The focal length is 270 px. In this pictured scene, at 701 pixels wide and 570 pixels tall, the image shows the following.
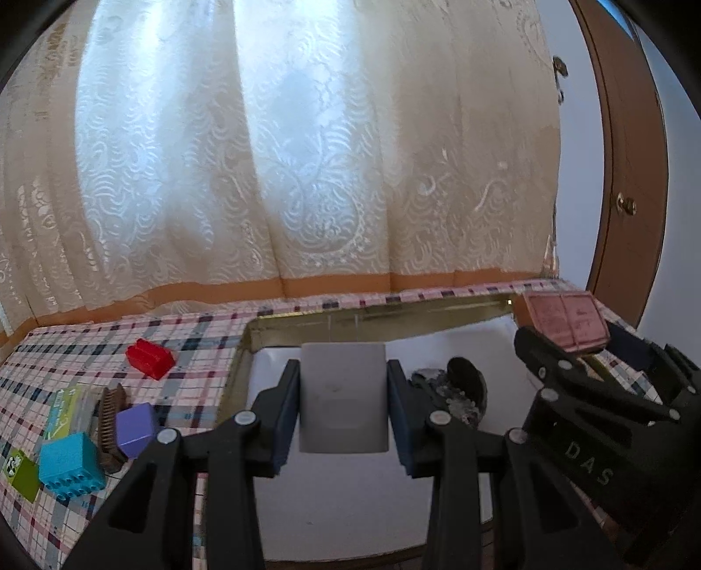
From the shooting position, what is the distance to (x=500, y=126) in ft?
0.84

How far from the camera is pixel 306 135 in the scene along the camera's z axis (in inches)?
10.08

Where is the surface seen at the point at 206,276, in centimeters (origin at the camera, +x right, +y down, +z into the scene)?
(-18.8, -3.3, 33.4)

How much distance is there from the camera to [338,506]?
0.12 meters

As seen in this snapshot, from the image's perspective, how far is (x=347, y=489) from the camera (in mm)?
134

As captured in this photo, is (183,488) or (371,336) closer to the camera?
(183,488)

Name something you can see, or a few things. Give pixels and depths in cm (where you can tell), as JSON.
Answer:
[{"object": "gold-rimmed tray", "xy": [377, 314], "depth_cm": 25.2}, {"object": "white plug adapter", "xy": [343, 397], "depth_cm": 9.8}, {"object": "purple block", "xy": [136, 423], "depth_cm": 15.0}, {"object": "brown comb", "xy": [110, 417]}, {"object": "pink tin", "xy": [565, 320], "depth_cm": 11.8}, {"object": "cyan brick", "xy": [70, 465]}]

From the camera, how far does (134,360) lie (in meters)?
0.23

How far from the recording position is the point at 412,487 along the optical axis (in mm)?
132

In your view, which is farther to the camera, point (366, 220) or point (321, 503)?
point (366, 220)

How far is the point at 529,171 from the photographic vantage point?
0.29m

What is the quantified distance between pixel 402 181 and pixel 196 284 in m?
0.31

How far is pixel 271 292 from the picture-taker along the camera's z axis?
35.3 cm

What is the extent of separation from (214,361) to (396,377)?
22.1 cm

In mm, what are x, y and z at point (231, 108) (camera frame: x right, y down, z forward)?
(-122, -209, 218)

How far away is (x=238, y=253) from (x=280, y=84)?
0.22 m

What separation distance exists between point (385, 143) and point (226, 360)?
30.6 cm

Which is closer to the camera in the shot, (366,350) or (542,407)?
(542,407)
